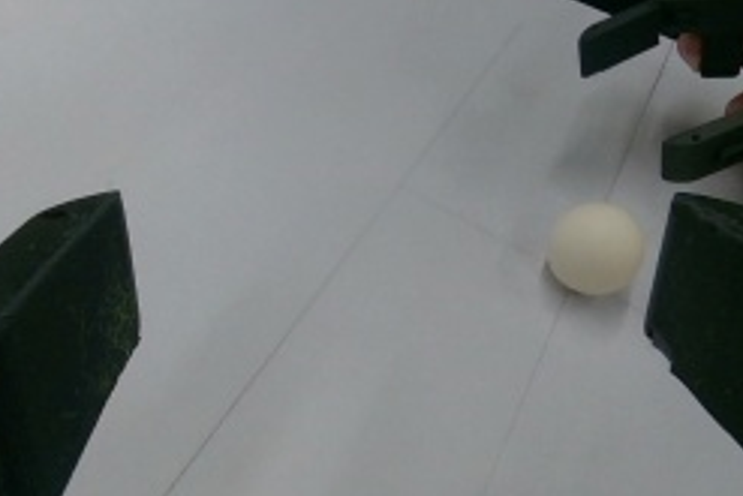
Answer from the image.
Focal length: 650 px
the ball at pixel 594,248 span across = 4.0 centimetres
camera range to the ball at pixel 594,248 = 27.1 centimetres
